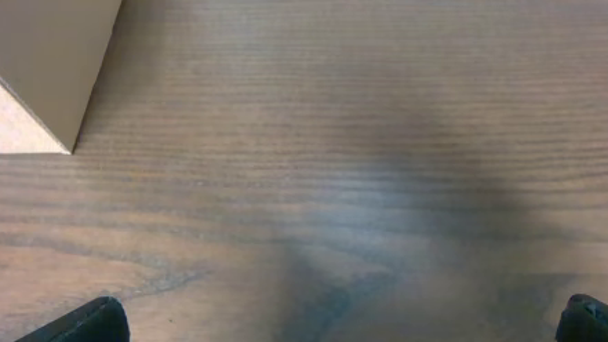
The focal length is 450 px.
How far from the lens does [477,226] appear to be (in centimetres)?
19.8

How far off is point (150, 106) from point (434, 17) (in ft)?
0.568

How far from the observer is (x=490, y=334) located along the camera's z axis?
176 mm

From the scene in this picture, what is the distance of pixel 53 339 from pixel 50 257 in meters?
0.145

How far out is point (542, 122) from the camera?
0.225 m

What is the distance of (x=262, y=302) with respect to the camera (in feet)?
0.617

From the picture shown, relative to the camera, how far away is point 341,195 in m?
0.210

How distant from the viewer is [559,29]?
257 millimetres

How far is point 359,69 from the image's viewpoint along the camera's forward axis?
249mm

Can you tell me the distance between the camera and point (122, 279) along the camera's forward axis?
196 mm

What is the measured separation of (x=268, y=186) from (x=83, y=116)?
0.108 m

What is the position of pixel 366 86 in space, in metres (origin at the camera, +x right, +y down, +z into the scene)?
(0.034, -0.046, 0.242)

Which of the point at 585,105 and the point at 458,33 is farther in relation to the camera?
the point at 458,33

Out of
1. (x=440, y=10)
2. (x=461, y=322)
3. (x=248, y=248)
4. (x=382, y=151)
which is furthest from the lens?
(x=440, y=10)

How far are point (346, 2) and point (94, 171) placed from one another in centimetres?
17.4

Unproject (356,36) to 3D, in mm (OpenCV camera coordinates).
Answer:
(31, -79, 261)

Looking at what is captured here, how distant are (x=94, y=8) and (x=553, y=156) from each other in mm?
255

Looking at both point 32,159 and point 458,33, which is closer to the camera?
point 32,159

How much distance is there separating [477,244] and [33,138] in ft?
0.694

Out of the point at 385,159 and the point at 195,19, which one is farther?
the point at 195,19

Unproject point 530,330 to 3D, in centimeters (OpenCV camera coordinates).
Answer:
(9.2, 6.5, 17.5)

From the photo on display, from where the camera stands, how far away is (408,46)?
0.839 ft

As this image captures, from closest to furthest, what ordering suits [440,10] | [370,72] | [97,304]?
[97,304], [370,72], [440,10]
